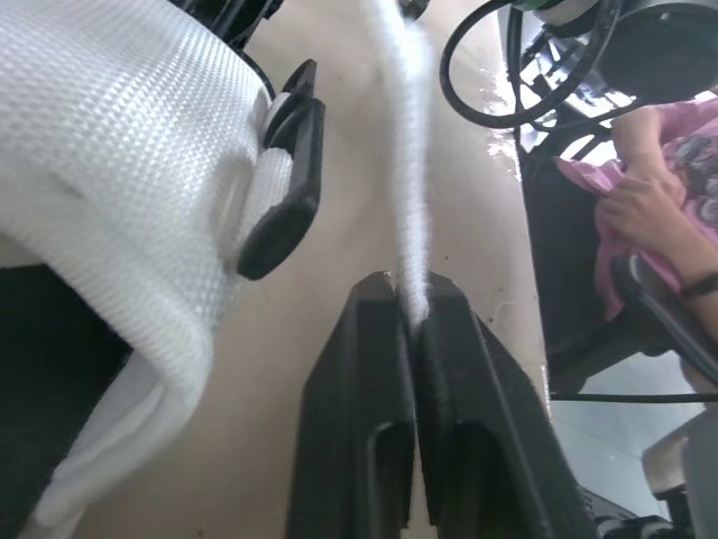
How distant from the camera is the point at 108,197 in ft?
0.21

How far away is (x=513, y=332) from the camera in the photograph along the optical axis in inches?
7.93

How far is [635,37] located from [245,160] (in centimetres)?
21.7

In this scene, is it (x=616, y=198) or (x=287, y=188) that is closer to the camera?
(x=287, y=188)

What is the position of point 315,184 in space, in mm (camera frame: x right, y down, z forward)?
(-8, -14, 77)

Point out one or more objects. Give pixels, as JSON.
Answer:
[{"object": "white woven strap", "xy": [405, 158]}]

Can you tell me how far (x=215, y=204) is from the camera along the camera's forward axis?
0.258ft

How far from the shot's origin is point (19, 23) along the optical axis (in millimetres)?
70

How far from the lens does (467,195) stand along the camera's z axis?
0.827ft

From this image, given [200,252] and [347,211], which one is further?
[347,211]

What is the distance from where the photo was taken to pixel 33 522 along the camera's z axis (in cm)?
7.0

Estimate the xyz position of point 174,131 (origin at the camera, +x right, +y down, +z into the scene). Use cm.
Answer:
(-3.5, -2.5, 8.2)

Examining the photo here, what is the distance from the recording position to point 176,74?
0.294 feet

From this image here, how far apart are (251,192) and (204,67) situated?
0.110 feet

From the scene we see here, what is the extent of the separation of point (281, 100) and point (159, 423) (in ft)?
0.26

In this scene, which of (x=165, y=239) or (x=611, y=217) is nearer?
(x=165, y=239)

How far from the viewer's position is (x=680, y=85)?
22.3 cm
